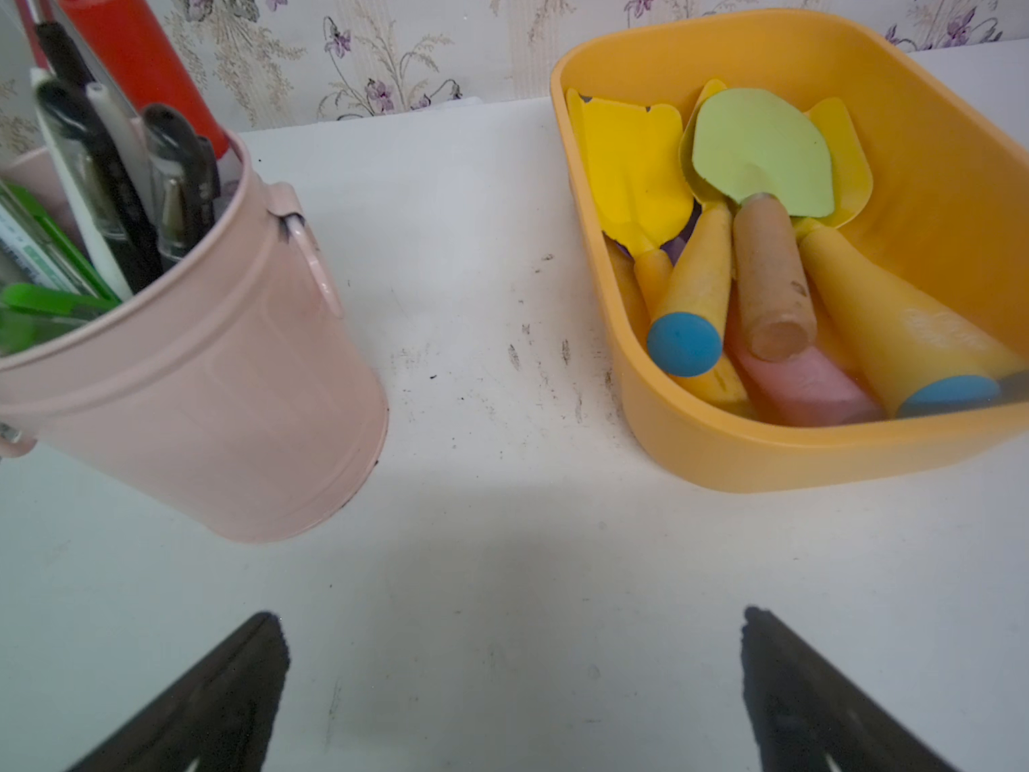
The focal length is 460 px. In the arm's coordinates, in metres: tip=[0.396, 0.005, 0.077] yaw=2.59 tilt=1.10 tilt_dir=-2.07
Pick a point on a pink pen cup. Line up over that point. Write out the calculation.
Pink pen cup: pixel (195, 398)
Spot straight below the gripper: (540, 671)
Offset right in the image: about -0.088 m
Offset up in the image: about 0.053 m
Image right, in the arm's axes = (cos(yaw), sin(yaw)) = (cos(2.59), sin(2.59)) = (-0.852, 0.524)
Image up, in the arm's axes = (-sin(yaw), cos(yaw)) = (-0.524, -0.852)
Move = offset right * image right + offset up * image up = -0.088 * (-0.852, 0.524) + 0.053 * (-0.524, -0.852) = (0.047, -0.091) m
Target = tip + move = (0.396, 0.005) + (0.047, -0.091) = (0.443, -0.086) m
Length of the move = sqrt(0.047^2 + (-0.091)^2) = 0.102 m
Lined up before moving (within 0.02 m)? 0.102 >= 0.02, so no
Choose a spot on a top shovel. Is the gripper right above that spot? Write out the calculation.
Top shovel: pixel (763, 153)
Spot straight below the gripper: (540, 671)
Offset right in the image: about 0.123 m
Offset up in the image: about 0.209 m
Image right, in the arm's axes = (cos(yaw), sin(yaw)) = (cos(2.59), sin(2.59)) = (-0.852, 0.524)
Image up, in the arm's axes = (-sin(yaw), cos(yaw)) = (-0.524, -0.852)
Move = offset right * image right + offset up * image up = 0.123 * (-0.852, 0.524) + 0.209 * (-0.524, -0.852) = (-0.214, -0.114) m
Target = tip + move = (0.396, 0.005) + (-0.214, -0.114) = (0.182, -0.109) m
Length of the move = sqrt((-0.214)^2 + (-0.114)^2) = 0.242 m
Lined up (within 0.02 m)? 0.242 >= 0.02, so no
